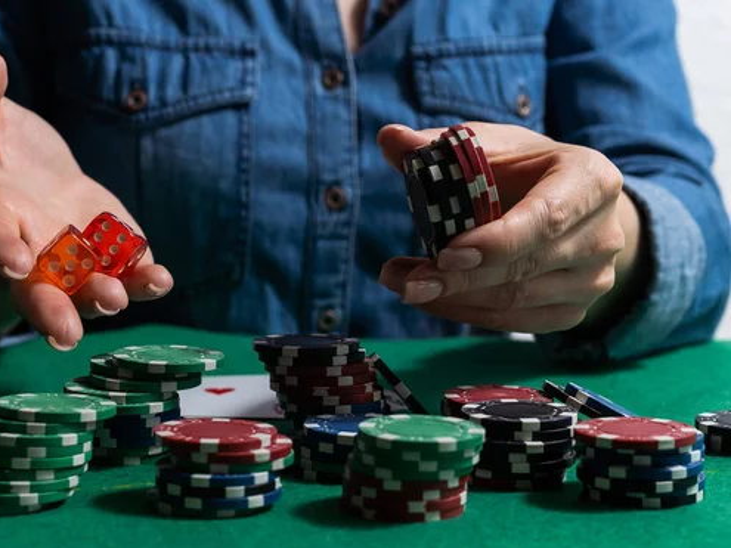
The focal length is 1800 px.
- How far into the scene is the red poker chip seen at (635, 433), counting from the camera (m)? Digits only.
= 0.549
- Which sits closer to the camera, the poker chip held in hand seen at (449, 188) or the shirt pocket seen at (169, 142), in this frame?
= poker chip held in hand
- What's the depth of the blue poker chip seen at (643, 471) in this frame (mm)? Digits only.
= 532
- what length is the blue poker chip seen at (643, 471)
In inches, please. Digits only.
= 1.4
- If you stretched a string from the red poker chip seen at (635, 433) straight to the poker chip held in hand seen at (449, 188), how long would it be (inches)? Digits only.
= 4.0
